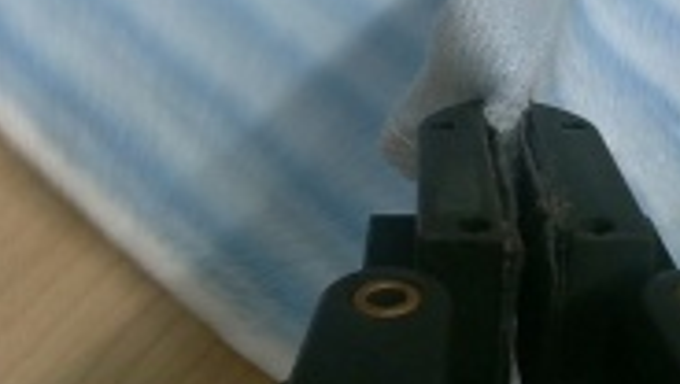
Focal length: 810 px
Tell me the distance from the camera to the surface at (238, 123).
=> 169 mm
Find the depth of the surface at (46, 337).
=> 152 mm
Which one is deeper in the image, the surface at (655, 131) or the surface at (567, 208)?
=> the surface at (655, 131)
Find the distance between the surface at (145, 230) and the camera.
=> 158 mm
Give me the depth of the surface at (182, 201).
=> 161 mm
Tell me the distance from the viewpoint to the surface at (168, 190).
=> 162 mm
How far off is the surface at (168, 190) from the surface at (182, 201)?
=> 4 mm
